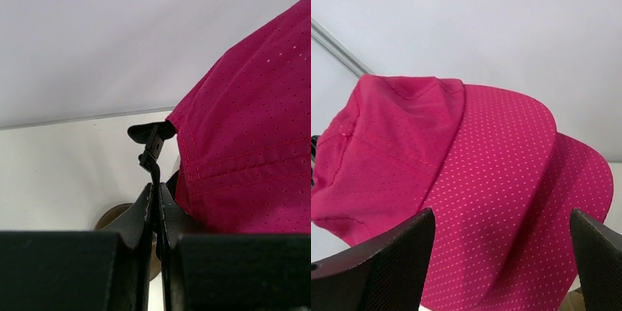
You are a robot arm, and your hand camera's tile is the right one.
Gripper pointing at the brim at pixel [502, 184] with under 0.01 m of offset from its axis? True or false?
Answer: False
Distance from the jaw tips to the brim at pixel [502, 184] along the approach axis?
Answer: Around 1.3 in
